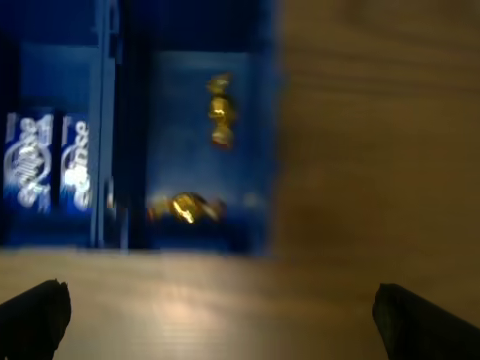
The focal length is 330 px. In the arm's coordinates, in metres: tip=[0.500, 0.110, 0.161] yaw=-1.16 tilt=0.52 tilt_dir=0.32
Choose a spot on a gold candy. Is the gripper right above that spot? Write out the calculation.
Gold candy: pixel (221, 105)
Where the gripper would land: (216, 224)
Error right in the picture ≈ 0.001 m
Error up in the picture ≈ 0.095 m
Picture right, in the arm's axes = (cos(yaw), sin(yaw)) = (cos(-1.16), sin(-1.16)) = (0.399, -0.917)
Picture up, in the arm's axes = (-sin(yaw), cos(yaw)) = (0.917, 0.399)
Move = error right * picture right + error up * picture up = 0.001 * (0.399, -0.917) + 0.095 * (0.917, 0.399) = (0.088, 0.037) m
New position = tip + move = (0.500, 0.110) + (0.088, 0.037) = (0.588, 0.147) m
Length of the move = sqrt(0.088^2 + 0.037^2) = 0.095 m
Lined up (within 0.02 m)? 0.095 >= 0.02, so no
